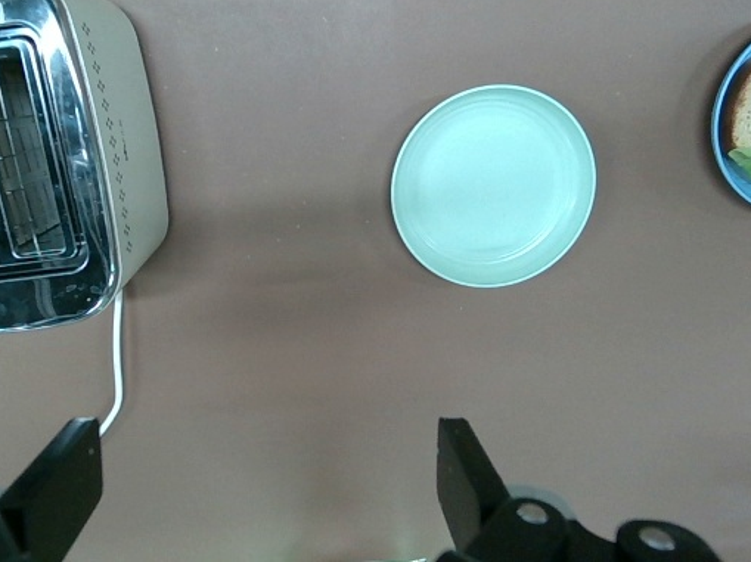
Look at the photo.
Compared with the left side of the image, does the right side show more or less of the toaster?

less

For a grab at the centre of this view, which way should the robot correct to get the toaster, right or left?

left

